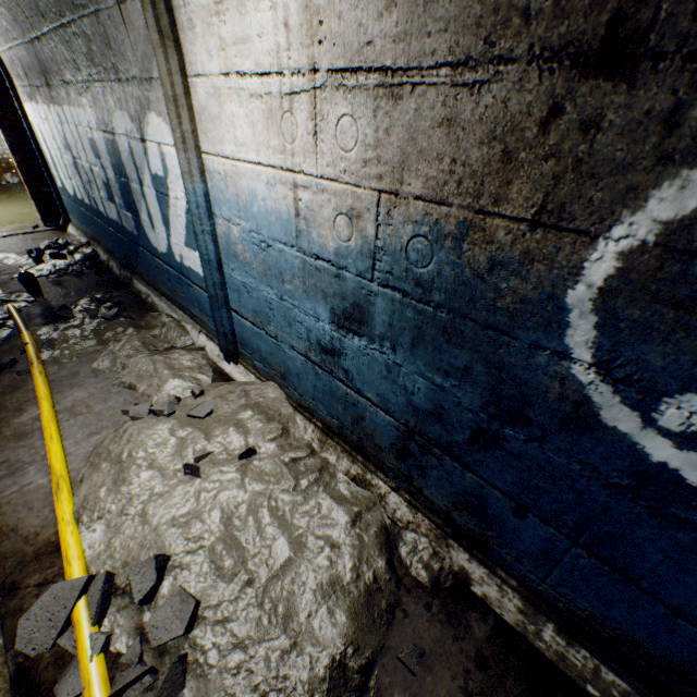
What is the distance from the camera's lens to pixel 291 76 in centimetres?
129

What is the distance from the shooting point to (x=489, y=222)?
0.99 meters

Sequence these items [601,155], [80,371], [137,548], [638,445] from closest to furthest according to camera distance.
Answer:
[601,155] < [638,445] < [137,548] < [80,371]

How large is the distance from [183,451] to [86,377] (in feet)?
4.43

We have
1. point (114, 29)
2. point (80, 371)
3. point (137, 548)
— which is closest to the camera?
point (137, 548)

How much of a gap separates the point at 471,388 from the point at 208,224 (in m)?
1.82

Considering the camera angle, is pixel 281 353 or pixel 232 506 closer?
pixel 232 506

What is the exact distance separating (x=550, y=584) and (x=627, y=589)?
29 centimetres

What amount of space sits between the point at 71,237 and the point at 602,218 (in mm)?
6605

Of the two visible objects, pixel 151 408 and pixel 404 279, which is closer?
pixel 404 279

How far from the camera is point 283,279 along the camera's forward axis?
1864 mm

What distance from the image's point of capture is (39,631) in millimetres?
1429

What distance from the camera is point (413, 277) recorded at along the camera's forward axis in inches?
49.4

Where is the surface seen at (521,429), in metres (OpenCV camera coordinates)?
(0.59, 0.28, 1.19)

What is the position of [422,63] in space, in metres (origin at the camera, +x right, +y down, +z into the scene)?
(0.20, -0.78, 0.95)

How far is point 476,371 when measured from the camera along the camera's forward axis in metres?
1.22

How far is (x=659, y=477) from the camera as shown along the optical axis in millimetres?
938

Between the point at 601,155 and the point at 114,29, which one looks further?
the point at 114,29

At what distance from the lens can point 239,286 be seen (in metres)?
2.28

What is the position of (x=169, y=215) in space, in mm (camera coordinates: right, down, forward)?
(-1353, -1008, 2633)

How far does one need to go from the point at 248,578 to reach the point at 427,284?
1560 millimetres

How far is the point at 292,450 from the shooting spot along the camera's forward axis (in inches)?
86.4

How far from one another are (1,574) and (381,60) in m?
2.63
